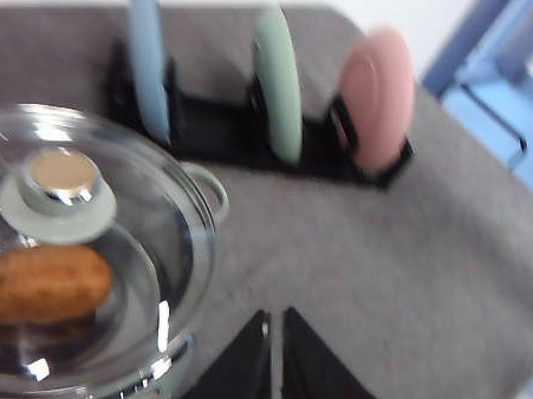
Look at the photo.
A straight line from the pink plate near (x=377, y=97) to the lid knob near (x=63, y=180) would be 44.3 cm long.
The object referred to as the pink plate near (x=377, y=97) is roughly 16.8 cm long.
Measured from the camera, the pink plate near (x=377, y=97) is 67.8 cm away.
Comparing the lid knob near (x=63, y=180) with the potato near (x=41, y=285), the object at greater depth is the potato.
